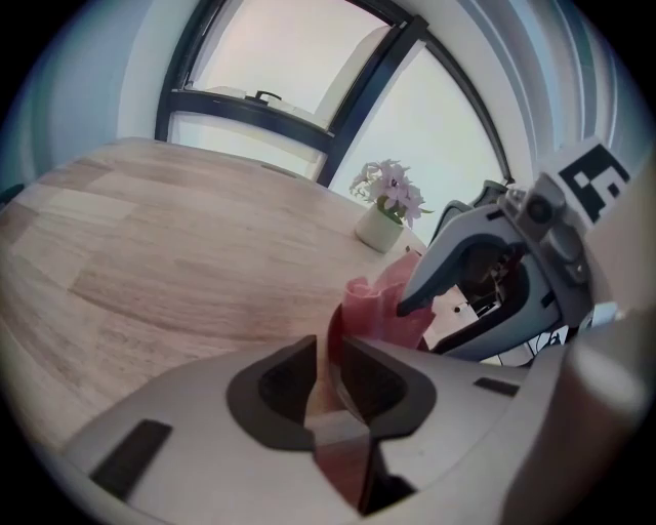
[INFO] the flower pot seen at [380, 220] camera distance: 323 mm
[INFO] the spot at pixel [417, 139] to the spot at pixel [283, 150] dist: 769 mm
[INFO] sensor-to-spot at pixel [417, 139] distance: 697 mm
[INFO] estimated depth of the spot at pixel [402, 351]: 71 mm
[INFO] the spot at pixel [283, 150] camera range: 669 mm
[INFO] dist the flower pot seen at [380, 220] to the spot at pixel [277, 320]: 285 mm
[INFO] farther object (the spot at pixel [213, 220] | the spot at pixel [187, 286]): The spot at pixel [213, 220]
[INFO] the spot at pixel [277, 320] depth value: 140 mm
